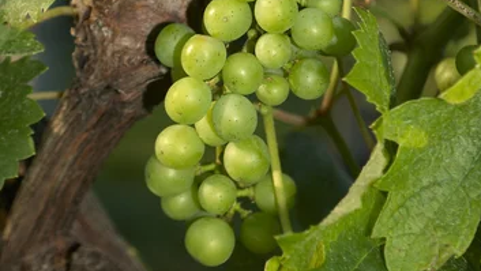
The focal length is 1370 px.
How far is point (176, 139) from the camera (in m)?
0.398
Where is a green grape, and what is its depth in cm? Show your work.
Pixel: (210, 241)
Edge pixels: (188, 228), (230, 253)
Apparent size = √((230 − 188)² + (253 − 228)²) = 49 px
Actual size ≈ 1.5 cm
Distance from the camera = focal length × actual size ÷ apparent size = 1370 × 1.5 ÷ 49 = 41.9 cm
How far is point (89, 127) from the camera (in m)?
0.451
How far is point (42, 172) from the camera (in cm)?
46.7
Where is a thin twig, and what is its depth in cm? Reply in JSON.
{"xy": [451, 2], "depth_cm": 41.7}
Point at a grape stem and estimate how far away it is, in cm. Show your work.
Pixel: (275, 169)
Edge pixels: (266, 106), (286, 232)
Apparent size = √((286 − 266)² + (232 − 106)²) = 128 px
Actual size ≈ 3.8 cm
Distance from the camera = focal length × actual size ÷ apparent size = 1370 × 3.8 ÷ 128 = 40.7 cm
